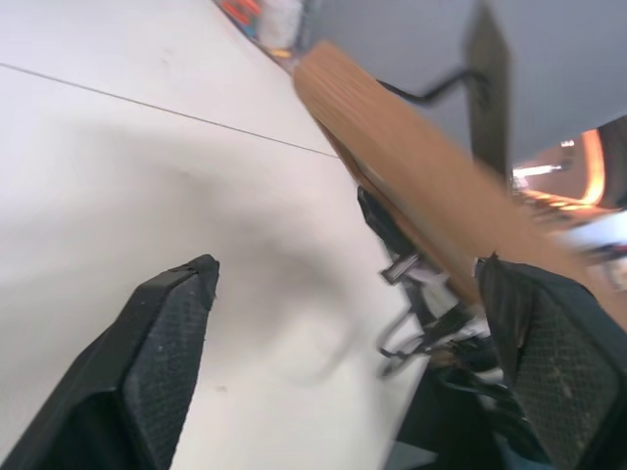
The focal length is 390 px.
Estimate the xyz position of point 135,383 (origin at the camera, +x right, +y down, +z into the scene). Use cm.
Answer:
(-2.8, 2.3, 6.0)

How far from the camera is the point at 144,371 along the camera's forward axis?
0.062 metres

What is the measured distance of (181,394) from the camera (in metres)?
0.077

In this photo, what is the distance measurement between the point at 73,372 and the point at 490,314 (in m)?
0.089

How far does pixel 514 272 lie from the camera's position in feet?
0.272

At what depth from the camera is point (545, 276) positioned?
0.252 feet

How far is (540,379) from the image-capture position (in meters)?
0.073

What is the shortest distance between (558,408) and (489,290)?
0.112 ft

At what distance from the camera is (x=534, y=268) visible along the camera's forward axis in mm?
83

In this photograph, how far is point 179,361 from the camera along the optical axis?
7.6 centimetres

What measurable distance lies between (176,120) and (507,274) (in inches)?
13.79

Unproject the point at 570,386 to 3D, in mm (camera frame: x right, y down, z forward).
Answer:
(44, 26, 65)

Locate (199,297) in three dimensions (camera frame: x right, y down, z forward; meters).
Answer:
(-0.027, 0.014, 0.090)

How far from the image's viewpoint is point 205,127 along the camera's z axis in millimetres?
395

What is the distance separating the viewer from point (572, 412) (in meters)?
0.064
